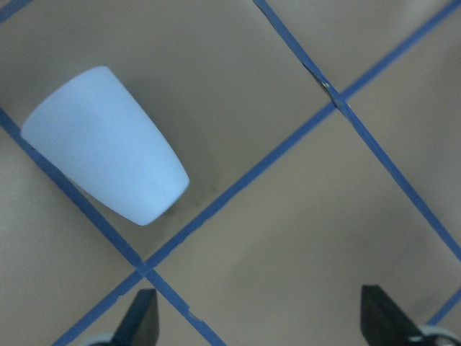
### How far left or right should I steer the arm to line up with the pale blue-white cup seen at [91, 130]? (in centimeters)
10.8 centimeters to the left or so.

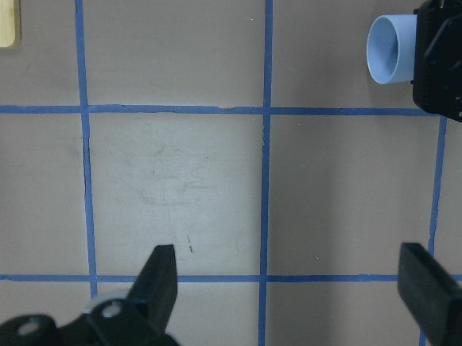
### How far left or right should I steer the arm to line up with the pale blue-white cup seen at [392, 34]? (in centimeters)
13.2 centimeters to the right or so.

